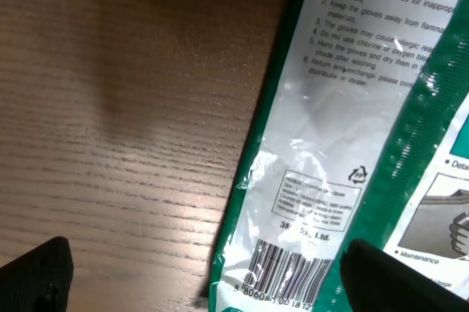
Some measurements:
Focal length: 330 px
Measured from the fingertips, the barcode at (286, 276) is 0.075 meters away.
